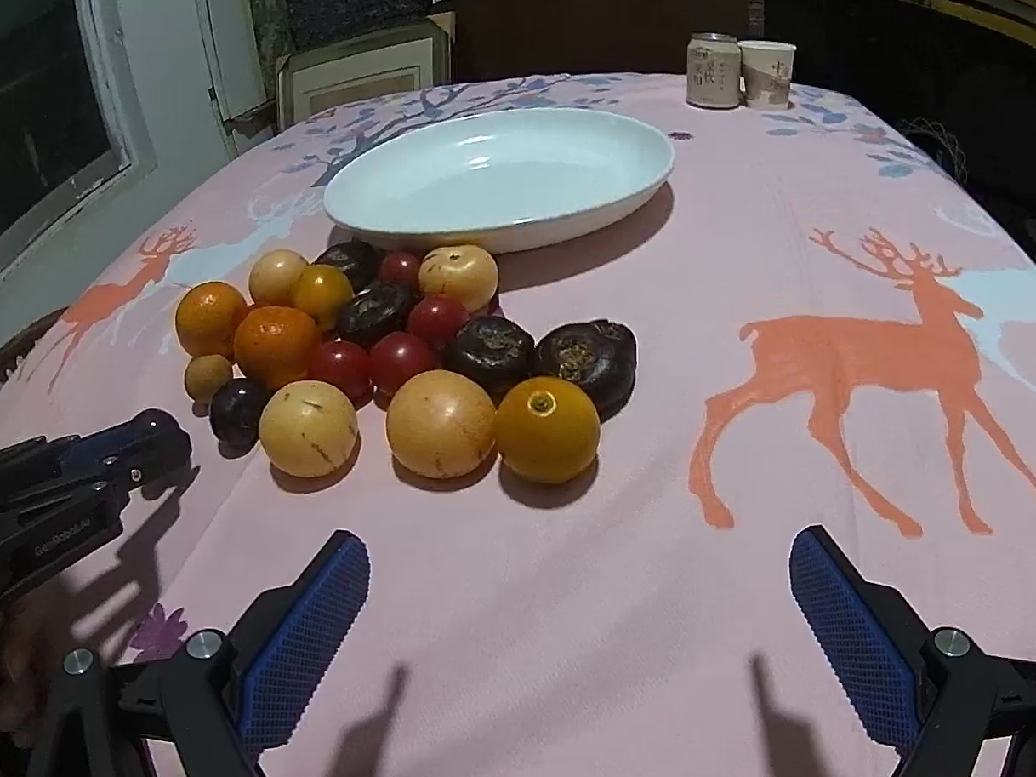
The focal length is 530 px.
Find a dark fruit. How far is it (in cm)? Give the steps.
Location: (590, 353)
Opposite edges: (554, 330), (633, 386)
Apparent size = sqrt((633 - 554)**2 + (386 - 330)**2) = 97 px
Real size ~ 4.1 cm
Depth = focal length * real size / apparent size = 530 * 4.1 / 97 = 22.4 cm
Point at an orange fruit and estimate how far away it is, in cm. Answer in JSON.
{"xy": [279, 338], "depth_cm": 21.5}
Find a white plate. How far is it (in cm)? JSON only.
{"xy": [510, 180], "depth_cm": 38.5}
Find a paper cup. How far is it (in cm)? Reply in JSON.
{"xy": [765, 61], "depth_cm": 50.0}
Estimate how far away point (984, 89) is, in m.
0.95
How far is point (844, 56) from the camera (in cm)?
102.8
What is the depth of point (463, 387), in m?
0.19
